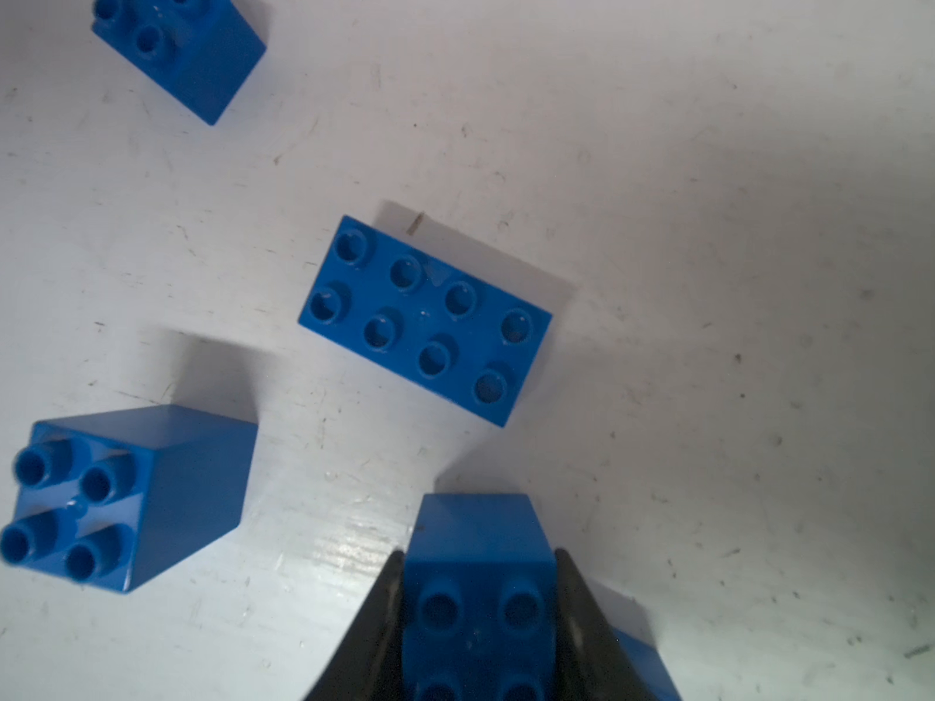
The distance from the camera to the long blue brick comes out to 106 millimeters.
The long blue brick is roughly 31 millimeters across.
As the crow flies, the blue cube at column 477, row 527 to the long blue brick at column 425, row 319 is 51 millimeters.
